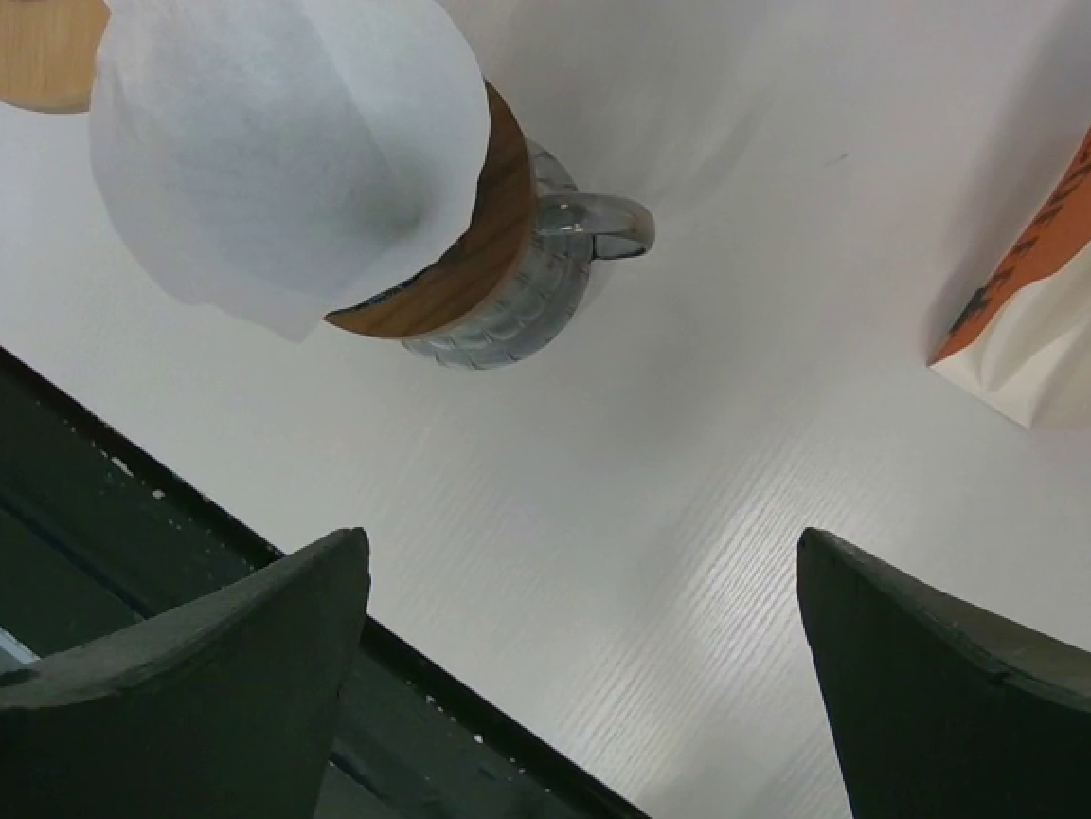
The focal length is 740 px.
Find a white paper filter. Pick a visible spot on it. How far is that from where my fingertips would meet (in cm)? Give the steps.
Where the fingertips would meet: pixel (580, 544), depth ≈ 14.9 cm
White paper filter: pixel (288, 146), depth ≈ 23.0 cm
Ahead = object depth - fingertip depth = 23.0 - 14.9 = 8.1 cm
Right of the fingertips ≈ -9.2 cm
Down from the fingertips ≈ -11.5 cm
Total distance = √(ahead² + right² + down²) = √(8.1² + (-9.2)² + (-11.5)²) = 16.8 cm
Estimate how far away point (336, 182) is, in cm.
24.6
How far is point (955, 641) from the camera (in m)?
0.088
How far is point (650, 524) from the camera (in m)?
0.361
